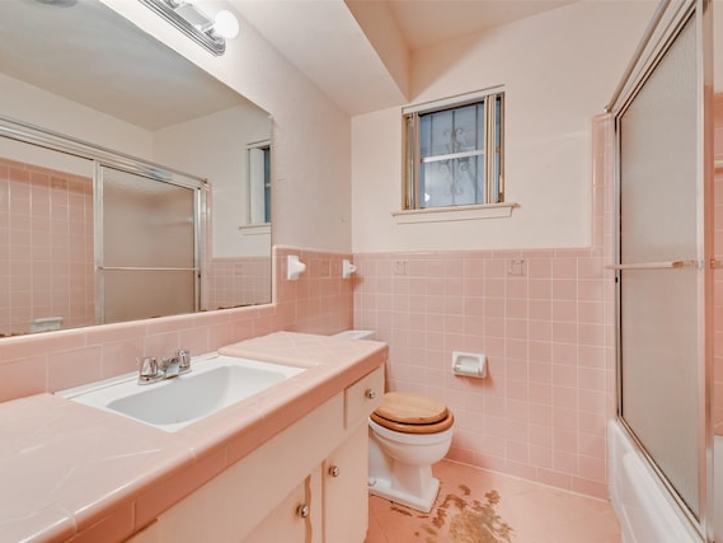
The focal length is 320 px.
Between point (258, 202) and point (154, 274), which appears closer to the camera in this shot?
point (154, 274)

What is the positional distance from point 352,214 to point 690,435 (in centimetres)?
181

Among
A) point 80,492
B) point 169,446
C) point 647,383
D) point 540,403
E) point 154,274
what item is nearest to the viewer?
point 80,492

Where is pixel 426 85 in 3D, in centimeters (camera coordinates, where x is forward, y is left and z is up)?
(197, -40, 115)

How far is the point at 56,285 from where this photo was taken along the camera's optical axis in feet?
2.59

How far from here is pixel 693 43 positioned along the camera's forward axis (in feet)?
2.92

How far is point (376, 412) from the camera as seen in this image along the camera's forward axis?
1534 millimetres

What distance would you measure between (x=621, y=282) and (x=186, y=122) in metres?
1.94

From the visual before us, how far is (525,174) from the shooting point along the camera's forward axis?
173 centimetres

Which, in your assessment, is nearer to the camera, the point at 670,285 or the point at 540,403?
the point at 670,285

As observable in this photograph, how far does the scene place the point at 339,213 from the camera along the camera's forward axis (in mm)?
2021

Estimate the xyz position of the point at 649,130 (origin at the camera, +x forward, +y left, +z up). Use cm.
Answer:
(120, -108, 53)

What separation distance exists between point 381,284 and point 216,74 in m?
1.39

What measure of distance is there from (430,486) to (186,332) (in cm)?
138

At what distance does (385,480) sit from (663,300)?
4.67ft

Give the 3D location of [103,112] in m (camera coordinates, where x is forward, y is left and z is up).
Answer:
(0.88, 0.72, 0.44)

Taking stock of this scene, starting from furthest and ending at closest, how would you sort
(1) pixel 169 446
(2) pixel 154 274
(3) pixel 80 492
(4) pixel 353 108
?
(4) pixel 353 108
(2) pixel 154 274
(1) pixel 169 446
(3) pixel 80 492

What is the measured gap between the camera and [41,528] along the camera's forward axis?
0.31 meters

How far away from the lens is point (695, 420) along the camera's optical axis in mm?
862

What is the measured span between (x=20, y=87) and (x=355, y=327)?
180cm

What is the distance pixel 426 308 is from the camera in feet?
6.41

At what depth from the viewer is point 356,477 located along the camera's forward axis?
3.58 feet
